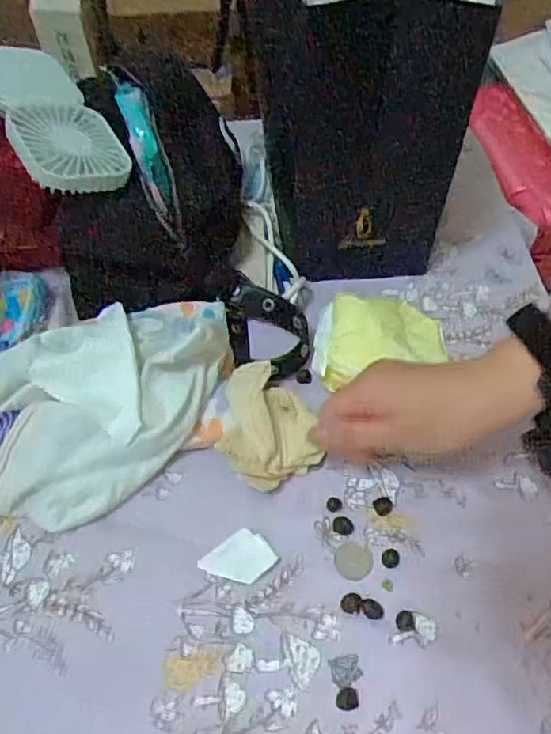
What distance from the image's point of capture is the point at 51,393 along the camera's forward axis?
1.338 ft

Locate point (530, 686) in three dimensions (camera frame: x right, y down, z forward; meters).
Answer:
(0.152, 0.190, 0.342)

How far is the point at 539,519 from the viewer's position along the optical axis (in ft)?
1.306

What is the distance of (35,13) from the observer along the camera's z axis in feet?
3.167

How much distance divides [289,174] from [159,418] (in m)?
0.242

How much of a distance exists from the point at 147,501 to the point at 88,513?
0.124 feet

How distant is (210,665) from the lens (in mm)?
349

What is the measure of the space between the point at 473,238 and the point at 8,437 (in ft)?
1.387

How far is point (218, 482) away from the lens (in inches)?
16.32

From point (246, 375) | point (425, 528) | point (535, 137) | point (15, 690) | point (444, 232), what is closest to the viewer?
point (15, 690)

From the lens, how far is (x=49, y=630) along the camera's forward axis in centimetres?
36.1

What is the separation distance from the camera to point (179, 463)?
1.383ft

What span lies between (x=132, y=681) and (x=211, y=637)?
0.161ft

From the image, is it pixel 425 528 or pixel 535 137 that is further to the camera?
pixel 535 137

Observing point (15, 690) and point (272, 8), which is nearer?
point (15, 690)

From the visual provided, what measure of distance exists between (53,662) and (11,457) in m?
0.133

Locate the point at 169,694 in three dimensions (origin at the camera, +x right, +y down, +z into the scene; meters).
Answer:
(-0.060, 0.186, 0.340)

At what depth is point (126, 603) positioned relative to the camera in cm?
36.9

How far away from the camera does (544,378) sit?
0.334 metres

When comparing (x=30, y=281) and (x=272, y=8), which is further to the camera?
(x=30, y=281)

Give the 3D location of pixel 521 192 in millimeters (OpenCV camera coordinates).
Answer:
(407, -288, 975)

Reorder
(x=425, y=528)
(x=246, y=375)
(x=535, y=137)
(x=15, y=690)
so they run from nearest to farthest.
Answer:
(x=15, y=690)
(x=425, y=528)
(x=246, y=375)
(x=535, y=137)

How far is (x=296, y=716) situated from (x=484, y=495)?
0.617ft
